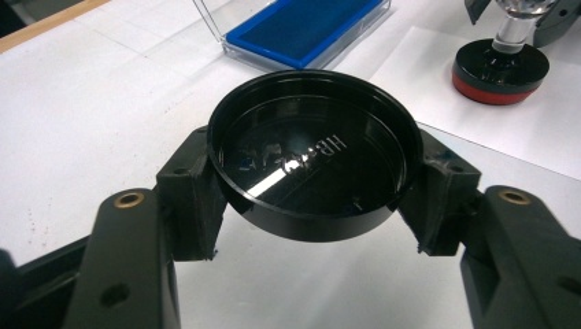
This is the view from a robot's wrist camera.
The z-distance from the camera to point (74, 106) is 24.1 centimeters.
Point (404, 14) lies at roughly 27.3 centimeters from the camera.
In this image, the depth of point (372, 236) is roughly 14.9 centimeters.
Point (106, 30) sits 31.8 centimeters from the camera.
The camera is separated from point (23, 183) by 19.5 centimeters.
